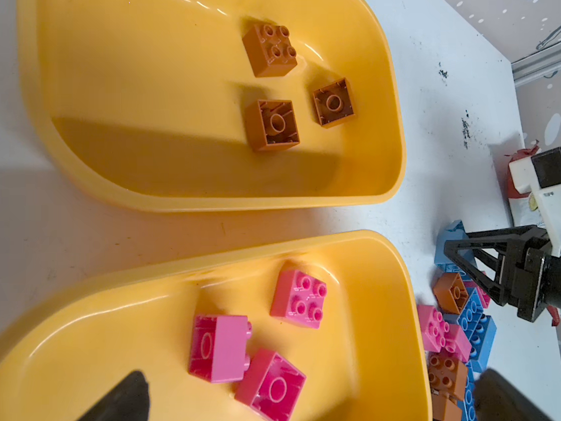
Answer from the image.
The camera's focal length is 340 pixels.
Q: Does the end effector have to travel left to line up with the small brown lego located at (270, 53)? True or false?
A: True
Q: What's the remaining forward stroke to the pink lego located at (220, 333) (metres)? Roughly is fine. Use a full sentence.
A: To be level with the pink lego located at (220, 333), the gripper must still advance 0.07 metres.
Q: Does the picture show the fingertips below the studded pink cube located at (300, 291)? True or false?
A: True.
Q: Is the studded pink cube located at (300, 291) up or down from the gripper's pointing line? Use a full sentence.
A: In the tool frame, the vertical direction toward the studded pink cube located at (300, 291) is down.
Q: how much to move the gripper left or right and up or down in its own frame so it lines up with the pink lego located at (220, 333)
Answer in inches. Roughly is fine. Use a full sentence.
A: The sideways and vertical offset from the gripper's axis to the pink lego located at (220, 333) is 2 inches to the left and 2 inches down.
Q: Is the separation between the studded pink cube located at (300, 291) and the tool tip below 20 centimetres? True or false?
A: True
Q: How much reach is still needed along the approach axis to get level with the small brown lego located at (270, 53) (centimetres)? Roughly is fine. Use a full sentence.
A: The approach-axis offset between the TCP and the small brown lego located at (270, 53) is 21 centimetres.
